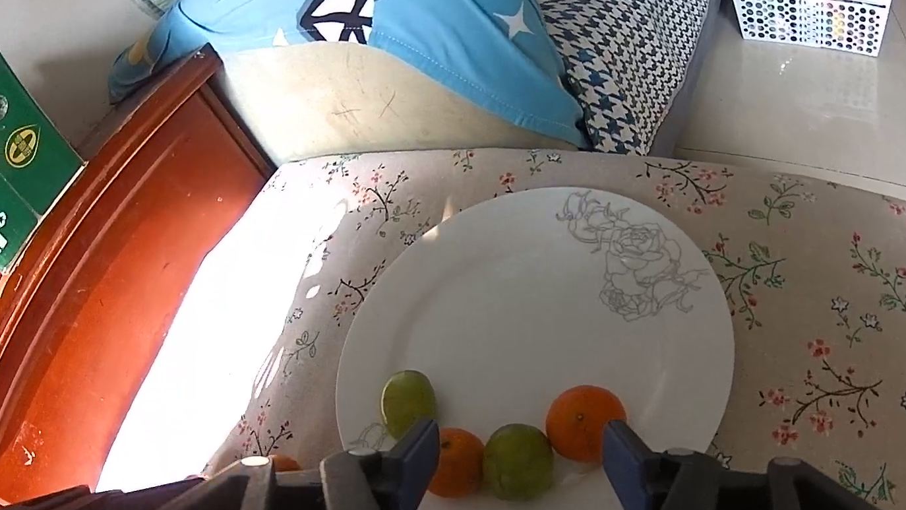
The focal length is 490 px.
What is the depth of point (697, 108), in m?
0.853
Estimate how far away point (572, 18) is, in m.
0.381
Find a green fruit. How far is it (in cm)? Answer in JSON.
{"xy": [519, 455], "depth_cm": 19.1}
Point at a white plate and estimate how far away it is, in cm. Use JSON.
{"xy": [533, 295], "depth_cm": 26.4}
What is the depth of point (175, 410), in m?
0.322
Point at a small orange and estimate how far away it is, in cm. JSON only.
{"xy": [577, 417], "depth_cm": 19.2}
